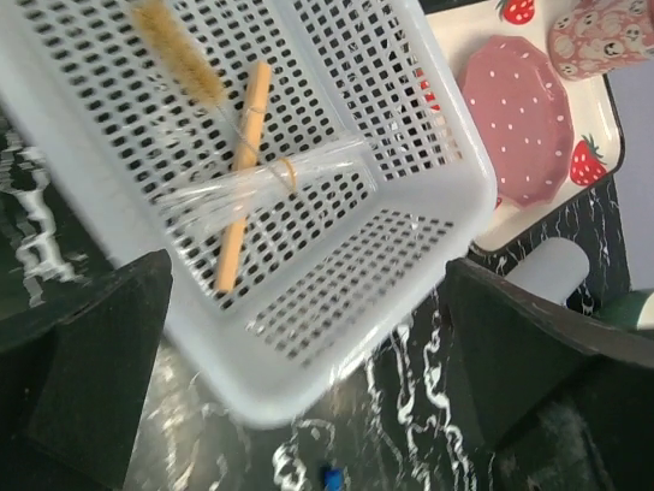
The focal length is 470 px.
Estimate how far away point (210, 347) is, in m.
0.25
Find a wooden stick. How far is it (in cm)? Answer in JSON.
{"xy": [257, 90], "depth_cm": 36.3}
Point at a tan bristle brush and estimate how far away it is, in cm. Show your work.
Location: (155, 24)
Endpoints: (140, 1), (216, 105)
Apparent size = sqrt((216 - 140)^2 + (105 - 1)^2) = 129 px
True size ≈ 9.1 cm
Depth = focal length * true size / apparent size = 470 * 9.1 / 129 = 33.2 cm
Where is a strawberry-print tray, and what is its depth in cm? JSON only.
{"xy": [527, 15], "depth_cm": 57.7}
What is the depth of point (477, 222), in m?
0.36
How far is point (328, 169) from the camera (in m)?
0.38
